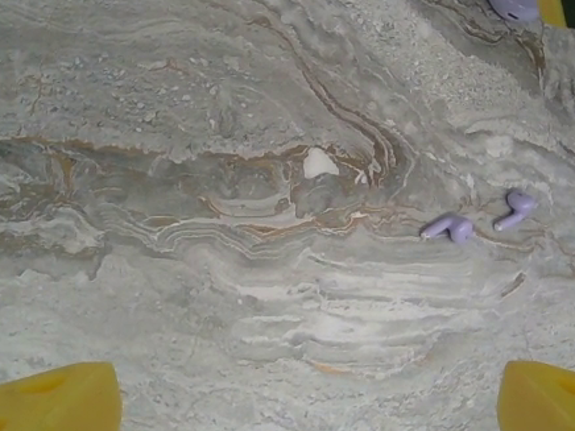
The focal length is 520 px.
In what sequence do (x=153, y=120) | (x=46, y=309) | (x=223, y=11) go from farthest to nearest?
(x=223, y=11) → (x=153, y=120) → (x=46, y=309)

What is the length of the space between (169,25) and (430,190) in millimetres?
182

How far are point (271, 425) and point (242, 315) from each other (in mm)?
57

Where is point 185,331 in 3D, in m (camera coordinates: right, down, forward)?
(-0.050, 0.057, 0.260)

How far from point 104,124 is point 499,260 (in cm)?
24.8

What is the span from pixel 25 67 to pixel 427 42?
243mm

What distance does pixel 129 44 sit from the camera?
0.903ft

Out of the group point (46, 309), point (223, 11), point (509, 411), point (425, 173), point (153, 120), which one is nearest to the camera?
point (509, 411)

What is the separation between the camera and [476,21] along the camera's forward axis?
0.357 metres

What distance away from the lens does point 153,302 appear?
0.257 metres

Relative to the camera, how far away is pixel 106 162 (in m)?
0.261

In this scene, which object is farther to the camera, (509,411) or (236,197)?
(236,197)

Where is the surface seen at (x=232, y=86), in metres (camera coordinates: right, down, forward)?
(-0.031, -0.073, 0.290)

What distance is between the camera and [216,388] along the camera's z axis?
26.0 centimetres

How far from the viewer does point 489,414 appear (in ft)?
1.003

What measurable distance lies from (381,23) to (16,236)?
0.809 ft

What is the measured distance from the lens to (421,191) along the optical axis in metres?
0.317

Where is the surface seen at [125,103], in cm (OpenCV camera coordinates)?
(-8.4, -5.8, 26.9)

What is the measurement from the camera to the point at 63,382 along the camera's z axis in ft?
0.276

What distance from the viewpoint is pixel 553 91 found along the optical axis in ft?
1.208

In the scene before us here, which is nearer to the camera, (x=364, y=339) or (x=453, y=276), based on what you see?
(x=364, y=339)

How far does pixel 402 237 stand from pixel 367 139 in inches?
2.48

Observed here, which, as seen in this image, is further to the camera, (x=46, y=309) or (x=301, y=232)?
(x=301, y=232)
